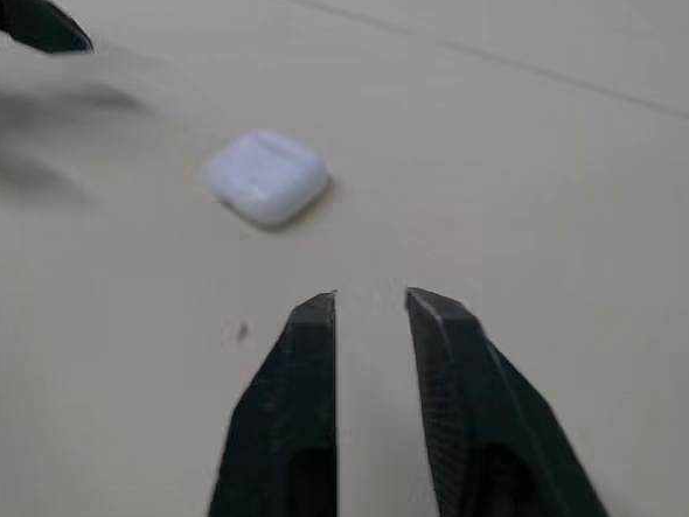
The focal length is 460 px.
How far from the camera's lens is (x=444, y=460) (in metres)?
0.071

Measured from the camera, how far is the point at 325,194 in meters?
0.217

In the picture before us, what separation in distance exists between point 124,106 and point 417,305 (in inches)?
10.70

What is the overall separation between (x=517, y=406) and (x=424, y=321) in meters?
0.024

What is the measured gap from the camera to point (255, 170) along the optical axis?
21.1 cm

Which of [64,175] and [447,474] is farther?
[64,175]

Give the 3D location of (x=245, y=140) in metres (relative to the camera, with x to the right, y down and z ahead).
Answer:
(-0.049, -0.059, 0.226)

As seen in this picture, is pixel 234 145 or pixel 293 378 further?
pixel 234 145

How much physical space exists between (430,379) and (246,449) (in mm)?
33

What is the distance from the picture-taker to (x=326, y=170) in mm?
218

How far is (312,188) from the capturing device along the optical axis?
0.211 meters

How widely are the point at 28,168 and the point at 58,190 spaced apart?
35 millimetres

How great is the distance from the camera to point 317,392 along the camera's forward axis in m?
0.065

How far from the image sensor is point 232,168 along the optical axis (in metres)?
0.215

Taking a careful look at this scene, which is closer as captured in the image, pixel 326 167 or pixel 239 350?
pixel 239 350

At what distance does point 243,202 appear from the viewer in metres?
0.205

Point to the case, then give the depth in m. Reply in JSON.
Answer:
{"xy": [265, 176], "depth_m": 0.208}

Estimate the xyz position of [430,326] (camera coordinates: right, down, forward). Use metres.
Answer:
(0.015, 0.012, 0.080)
